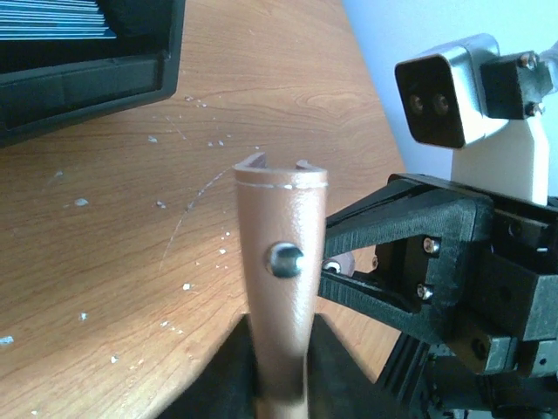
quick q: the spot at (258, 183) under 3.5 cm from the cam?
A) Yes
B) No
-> B) No
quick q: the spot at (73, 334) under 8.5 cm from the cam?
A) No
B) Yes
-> A) No
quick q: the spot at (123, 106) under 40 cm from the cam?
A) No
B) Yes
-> B) Yes
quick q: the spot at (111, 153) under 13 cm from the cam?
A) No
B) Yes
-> A) No
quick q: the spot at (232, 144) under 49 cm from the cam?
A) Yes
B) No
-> A) Yes
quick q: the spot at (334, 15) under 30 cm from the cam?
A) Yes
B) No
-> B) No
